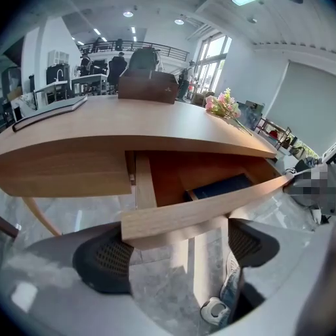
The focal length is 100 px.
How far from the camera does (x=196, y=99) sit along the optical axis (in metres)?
2.964

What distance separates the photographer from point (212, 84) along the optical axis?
10.416 feet

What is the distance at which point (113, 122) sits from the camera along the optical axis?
98 mm

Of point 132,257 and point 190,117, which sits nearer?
point 190,117

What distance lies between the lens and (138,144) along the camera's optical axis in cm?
8.7

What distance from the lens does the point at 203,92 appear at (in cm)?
307.3

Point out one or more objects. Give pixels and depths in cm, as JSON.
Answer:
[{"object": "brown box", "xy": [147, 85], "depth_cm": 26.0}]

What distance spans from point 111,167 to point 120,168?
0.012 m

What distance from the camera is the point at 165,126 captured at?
111mm

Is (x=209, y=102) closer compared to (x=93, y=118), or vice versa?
(x=93, y=118)

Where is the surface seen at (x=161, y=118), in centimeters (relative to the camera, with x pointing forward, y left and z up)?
(13.8, 1.0, 7.4)

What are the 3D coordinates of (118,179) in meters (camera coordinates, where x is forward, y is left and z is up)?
(0.151, 0.078, -0.018)

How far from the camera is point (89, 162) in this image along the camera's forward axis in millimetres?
116

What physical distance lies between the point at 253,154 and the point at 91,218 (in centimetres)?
62.3

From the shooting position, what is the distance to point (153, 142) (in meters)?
0.088

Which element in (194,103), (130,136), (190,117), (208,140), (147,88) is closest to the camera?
(130,136)

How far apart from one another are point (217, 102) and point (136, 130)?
1.412 ft
